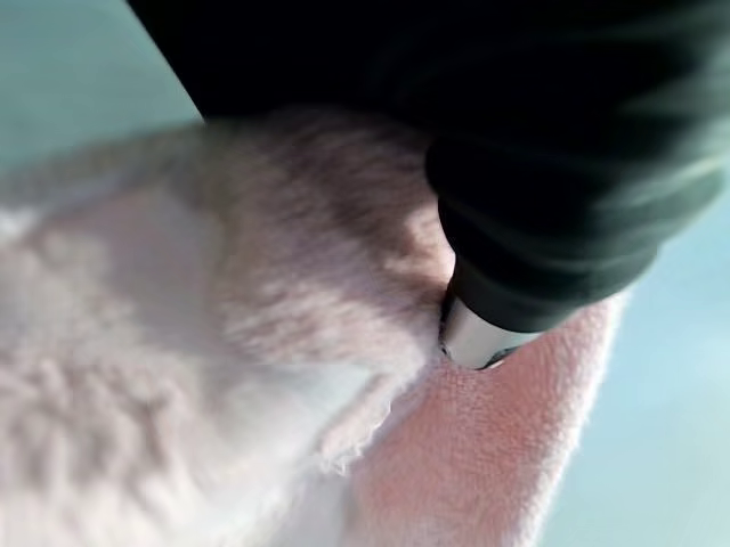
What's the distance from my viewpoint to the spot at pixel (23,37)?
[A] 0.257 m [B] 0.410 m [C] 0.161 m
C
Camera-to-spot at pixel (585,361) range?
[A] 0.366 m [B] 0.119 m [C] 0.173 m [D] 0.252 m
B
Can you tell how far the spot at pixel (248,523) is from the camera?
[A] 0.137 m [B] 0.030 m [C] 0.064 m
A
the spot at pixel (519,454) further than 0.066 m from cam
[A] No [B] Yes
B
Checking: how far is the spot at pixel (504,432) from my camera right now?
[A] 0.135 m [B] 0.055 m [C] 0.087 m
A
